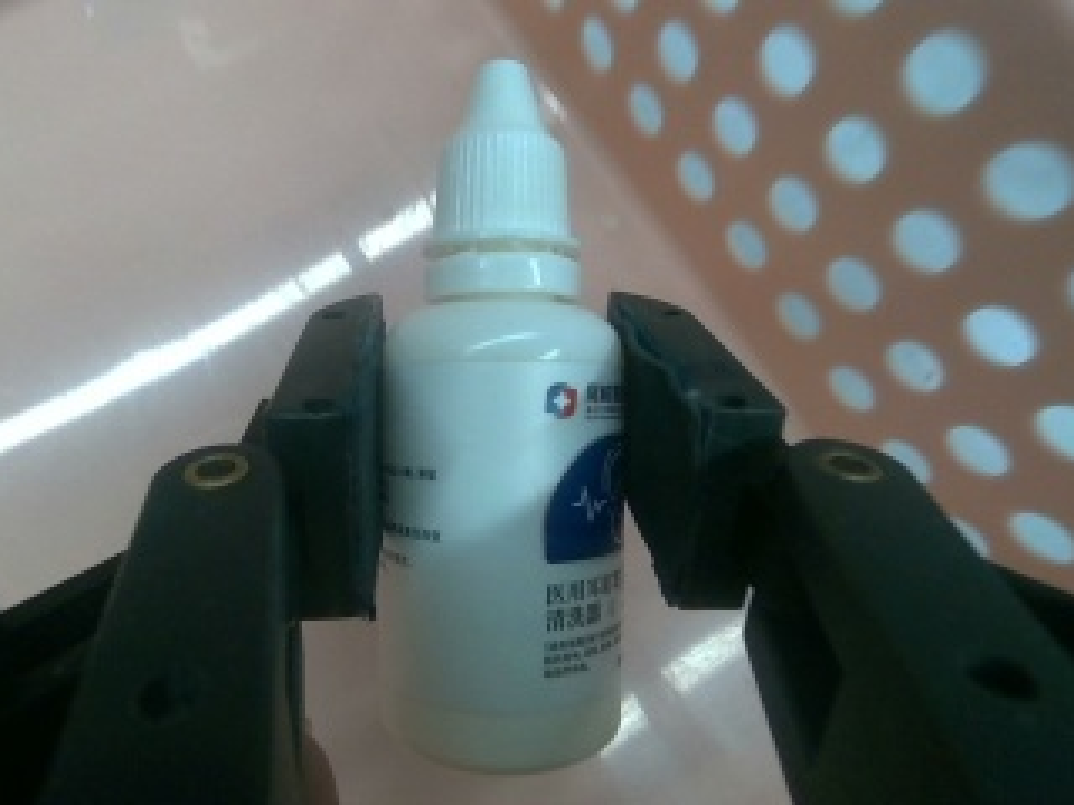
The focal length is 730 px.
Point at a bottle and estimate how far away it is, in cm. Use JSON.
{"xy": [501, 498], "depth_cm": 7.5}
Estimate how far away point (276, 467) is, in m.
0.07
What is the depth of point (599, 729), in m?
0.08
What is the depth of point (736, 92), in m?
0.11
